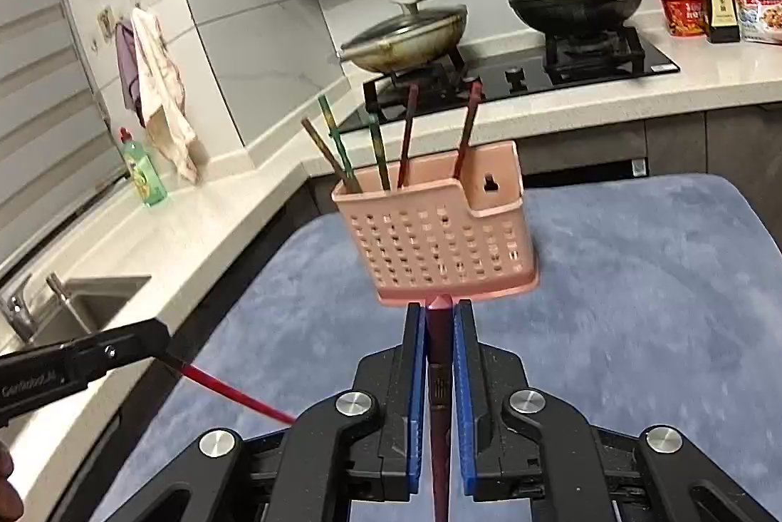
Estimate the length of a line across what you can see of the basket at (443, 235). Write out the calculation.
Actual size ≈ 17.7 cm
Opposite edges: (355, 245), (523, 215)
Size in pixels = √((523 − 355)² + (245 − 215)²) = 171 px
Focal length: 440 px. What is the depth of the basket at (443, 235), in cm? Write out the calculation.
Depth = focal length × actual size ÷ size in pixels = 440 × 17.7 ÷ 171 = 45.5 cm
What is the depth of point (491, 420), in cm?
7.8
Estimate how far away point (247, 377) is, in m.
0.440
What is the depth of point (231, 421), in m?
0.385
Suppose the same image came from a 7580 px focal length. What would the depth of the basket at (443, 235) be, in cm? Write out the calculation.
Depth = focal length × actual size ÷ size in pixels = 7580 × 17.7 ÷ 171 = 784.6 cm
